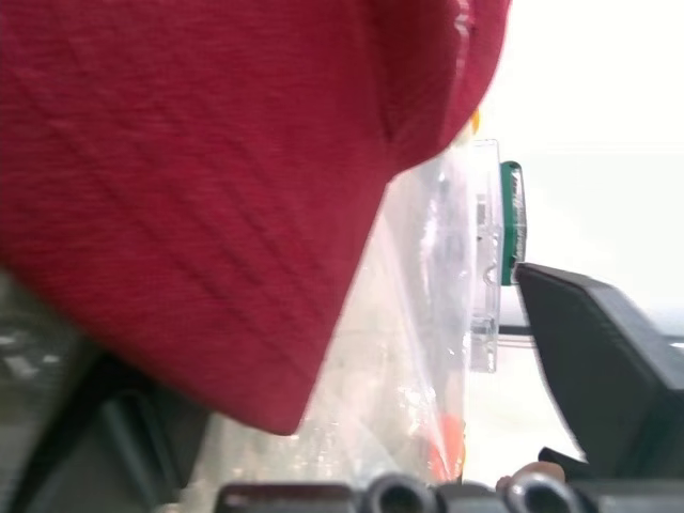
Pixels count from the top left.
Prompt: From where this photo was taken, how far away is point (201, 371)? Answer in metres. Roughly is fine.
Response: 0.06 metres

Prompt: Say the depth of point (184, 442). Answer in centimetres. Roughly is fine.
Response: 7 centimetres

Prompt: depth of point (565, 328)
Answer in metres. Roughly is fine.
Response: 0.09 metres

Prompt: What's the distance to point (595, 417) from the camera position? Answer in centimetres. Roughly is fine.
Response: 8 centimetres

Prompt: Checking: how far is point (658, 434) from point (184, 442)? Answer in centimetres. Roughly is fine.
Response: 8 centimetres

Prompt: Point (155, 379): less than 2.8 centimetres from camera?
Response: No

